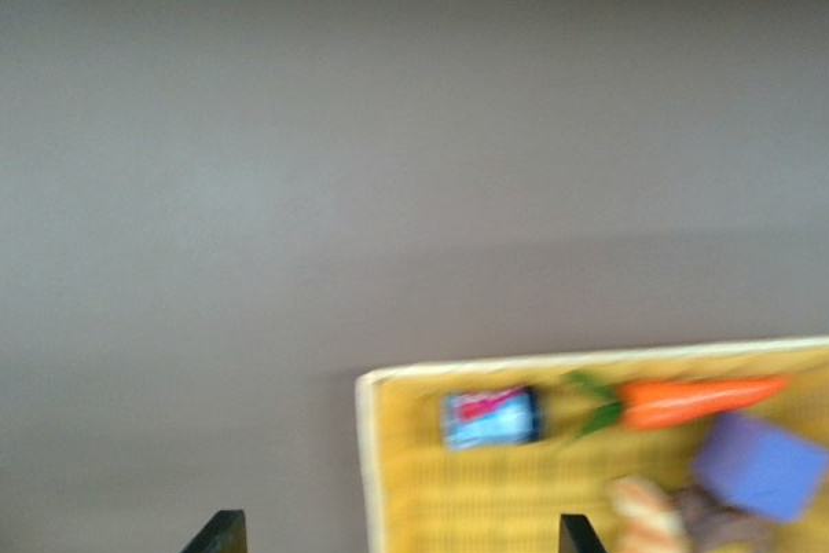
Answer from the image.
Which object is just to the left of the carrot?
A small light blue and pink can
how much further does the gripper need to advance to be level with the yellow basket located at [411, 549]
About 11.3 inches
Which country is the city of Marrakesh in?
Morocco
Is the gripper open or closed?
The gripper is open.
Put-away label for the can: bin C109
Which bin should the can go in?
C109
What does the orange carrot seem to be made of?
It seems to be made of shiny plastic.
Up-down offset from the TCP line to the yellow basket located at [411, 549], per the wrist camera?
Down by 6.5 inches
